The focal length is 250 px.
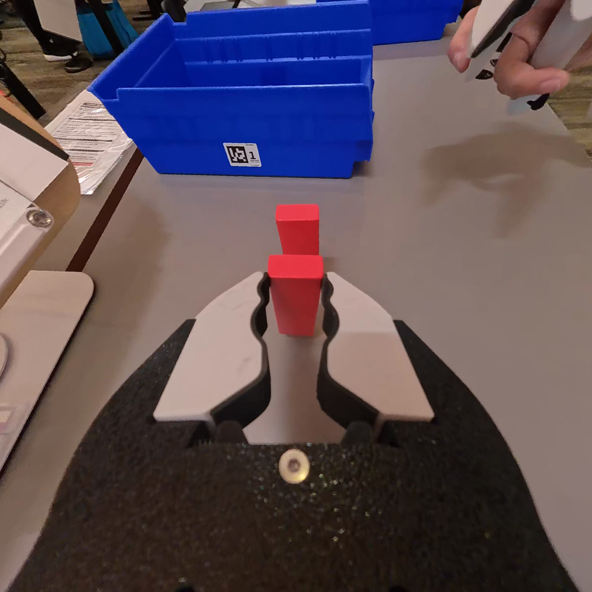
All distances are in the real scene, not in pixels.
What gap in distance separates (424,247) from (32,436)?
385 mm

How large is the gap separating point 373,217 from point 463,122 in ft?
0.732

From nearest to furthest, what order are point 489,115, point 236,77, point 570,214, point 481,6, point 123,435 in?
point 123,435
point 481,6
point 570,214
point 489,115
point 236,77

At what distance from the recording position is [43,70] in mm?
2349

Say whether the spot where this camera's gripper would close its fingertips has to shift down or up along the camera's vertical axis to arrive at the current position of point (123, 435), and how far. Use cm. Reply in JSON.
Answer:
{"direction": "down", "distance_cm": 4.3}

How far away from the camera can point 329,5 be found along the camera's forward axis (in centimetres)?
31.5

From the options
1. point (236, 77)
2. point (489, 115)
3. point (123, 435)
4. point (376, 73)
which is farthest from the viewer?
point (376, 73)

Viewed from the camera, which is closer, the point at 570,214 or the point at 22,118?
the point at 22,118

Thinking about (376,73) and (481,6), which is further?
(376,73)

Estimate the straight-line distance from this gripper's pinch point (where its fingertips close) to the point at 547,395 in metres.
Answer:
0.212

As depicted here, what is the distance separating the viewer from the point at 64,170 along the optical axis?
19.2cm

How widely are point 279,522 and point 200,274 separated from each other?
24.8cm

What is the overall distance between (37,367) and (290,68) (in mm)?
485

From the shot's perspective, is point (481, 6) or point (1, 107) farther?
point (1, 107)

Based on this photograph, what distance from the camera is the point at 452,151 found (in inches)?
12.69

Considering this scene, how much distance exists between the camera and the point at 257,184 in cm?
32.1

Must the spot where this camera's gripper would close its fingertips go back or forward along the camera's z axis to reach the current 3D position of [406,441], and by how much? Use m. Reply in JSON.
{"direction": "back", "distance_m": 0.086}

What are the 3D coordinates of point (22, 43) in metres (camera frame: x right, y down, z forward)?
(-3.010, -2.783, 2.735)

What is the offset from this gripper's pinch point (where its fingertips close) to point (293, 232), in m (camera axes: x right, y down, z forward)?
(-0.001, -0.035, 0.036)

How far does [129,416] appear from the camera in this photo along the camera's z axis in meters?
0.062

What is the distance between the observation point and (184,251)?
10.96 inches

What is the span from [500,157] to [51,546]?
0.454 metres

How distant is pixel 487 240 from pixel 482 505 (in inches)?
11.05

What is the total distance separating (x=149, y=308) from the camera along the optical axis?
0.247m

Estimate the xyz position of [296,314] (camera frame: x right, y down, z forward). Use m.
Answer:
(0.001, 0.012, 0.168)

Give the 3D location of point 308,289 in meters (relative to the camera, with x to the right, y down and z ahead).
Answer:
(0.007, -0.004, 0.138)

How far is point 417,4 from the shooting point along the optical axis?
0.491 metres
